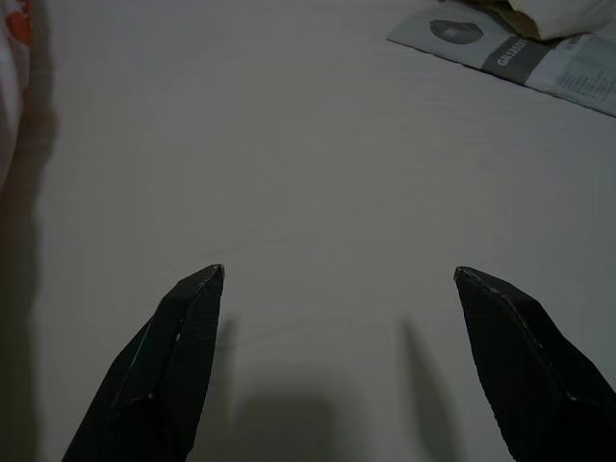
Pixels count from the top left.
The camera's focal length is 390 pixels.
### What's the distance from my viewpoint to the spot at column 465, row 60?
0.346 meters.

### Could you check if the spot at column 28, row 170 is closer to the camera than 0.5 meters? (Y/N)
Y

